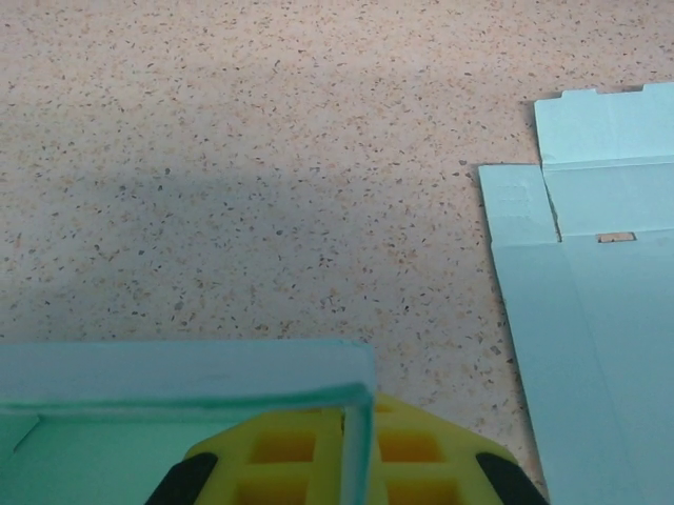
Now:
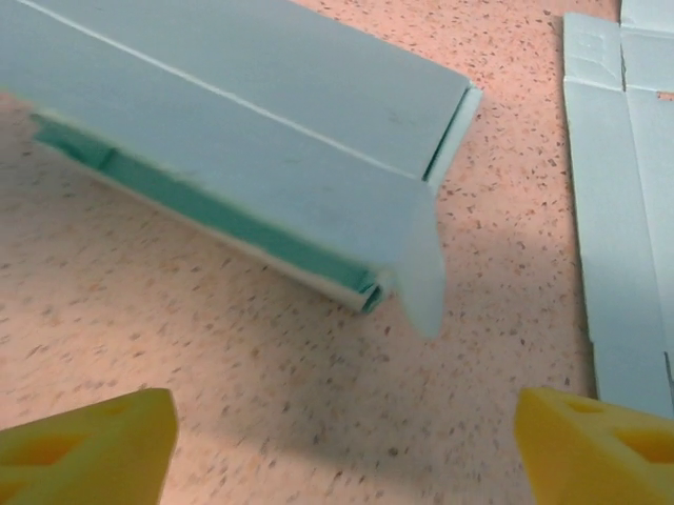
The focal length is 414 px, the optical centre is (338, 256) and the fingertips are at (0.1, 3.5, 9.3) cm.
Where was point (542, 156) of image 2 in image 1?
[483, 344]
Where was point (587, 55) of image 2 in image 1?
[512, 210]
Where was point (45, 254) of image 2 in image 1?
out of view
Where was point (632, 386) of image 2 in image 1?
out of view
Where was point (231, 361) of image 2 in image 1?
out of view
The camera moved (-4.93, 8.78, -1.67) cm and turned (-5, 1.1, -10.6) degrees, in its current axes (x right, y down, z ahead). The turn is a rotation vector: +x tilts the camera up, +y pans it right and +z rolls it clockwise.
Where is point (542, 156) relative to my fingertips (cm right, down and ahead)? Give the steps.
Match in image 1: (483, 344)
Lens distortion: small
Without the rotation = (483, 344) rotated by (5, -1.1, 10.6) degrees = (457, 330)
Disparity in y = 330 - 156 = 174 px
Pixels from centre = 330 - 256 = 74 px
Depth = (focal length * move down - pixels from centre * move ahead) / disparity = (414 * 8.78 - 74 * (-1.67)) / 174 = (3634.92 - (-123.58)) / 174 = 3758.5 / 174 = 21.6 cm
Right of the camera: about 10.8 cm
Down from the camera: about -5.3 cm
From the fingertips = (right, down, depth) - fingertips = (10.8, -5.3, 21.6) - (0.1, 3.5, 9.3) = (10.7, -8.8, 12.3) cm
Between the fingers? no
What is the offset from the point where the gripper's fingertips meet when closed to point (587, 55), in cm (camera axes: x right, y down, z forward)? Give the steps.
Match in image 1: (512, 210)
Lens distortion: small
Without the rotation = (512, 210) rotated by (5, -1.1, 10.6) degrees = (513, 206)
Disparity in y = 206 - 55 = 151 px
Pixels from centre = 206 - 256 = -50 px
Depth = (focal length * move down - pixels from centre * move ahead) / disparity = (414 * 8.78 - (-50) * (-1.67)) / 151 = (3634.92 - 83.5) / 151 = 3551.42 / 151 = 23.5 cm
Right of the camera: about 14.3 cm
Down from the camera: about -11.6 cm
From the fingertips = (right, down, depth) - fingertips = (14.3, -11.6, 23.5) - (0.1, 3.5, 9.3) = (14.2, -15.1, 14.2) cm
Between the fingers? no
